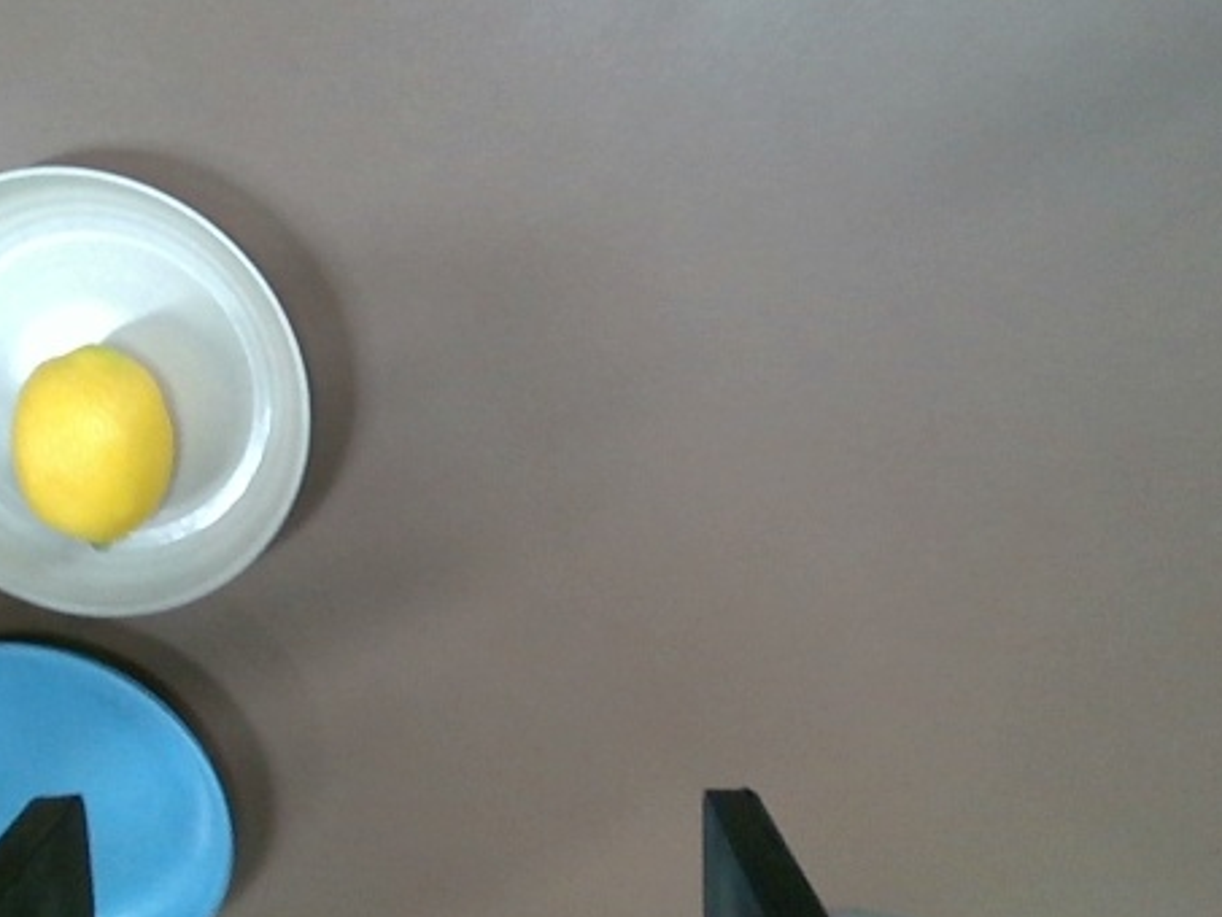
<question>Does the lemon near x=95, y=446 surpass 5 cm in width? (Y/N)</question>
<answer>Y.</answer>
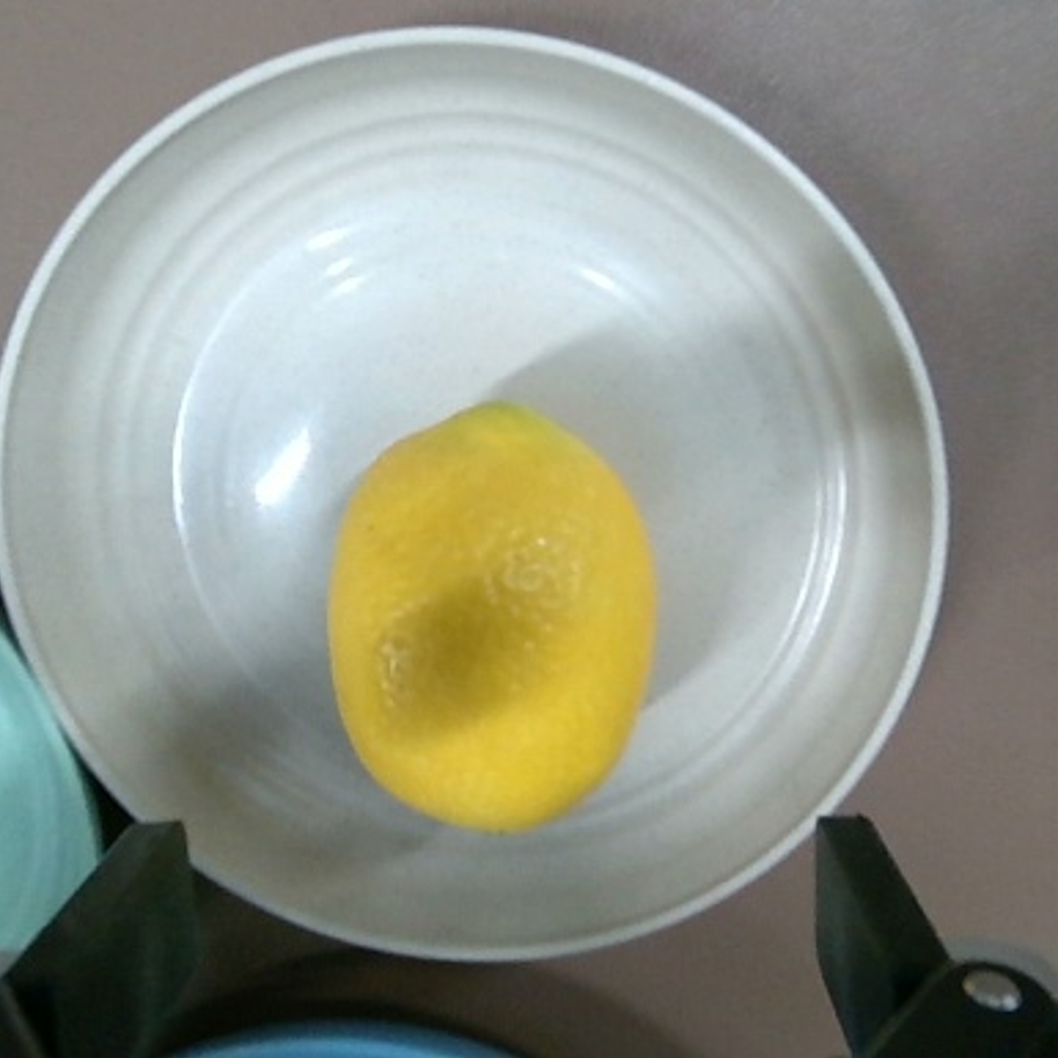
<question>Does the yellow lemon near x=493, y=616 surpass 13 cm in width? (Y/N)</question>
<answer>N.</answer>
